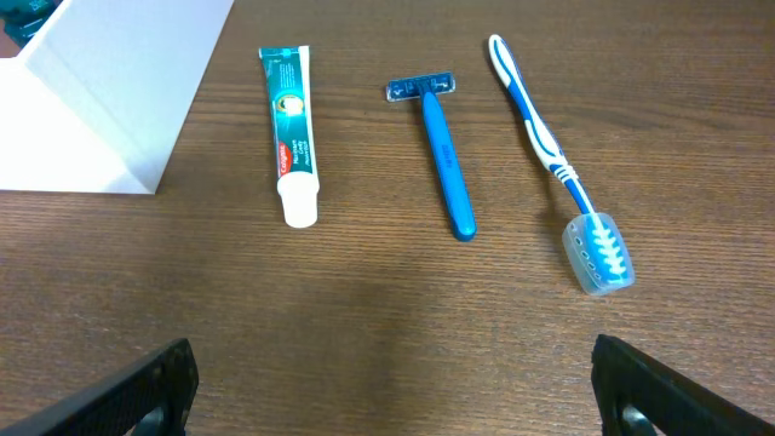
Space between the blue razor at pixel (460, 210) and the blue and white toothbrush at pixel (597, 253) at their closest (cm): 2.9
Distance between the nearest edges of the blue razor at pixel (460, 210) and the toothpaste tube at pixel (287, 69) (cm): 4.7
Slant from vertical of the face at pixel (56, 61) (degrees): 2
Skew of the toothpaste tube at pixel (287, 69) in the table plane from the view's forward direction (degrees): 5
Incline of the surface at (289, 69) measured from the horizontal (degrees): 10
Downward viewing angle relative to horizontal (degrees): 61
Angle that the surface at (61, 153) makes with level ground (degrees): 88
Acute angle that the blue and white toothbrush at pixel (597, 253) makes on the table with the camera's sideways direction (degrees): 81
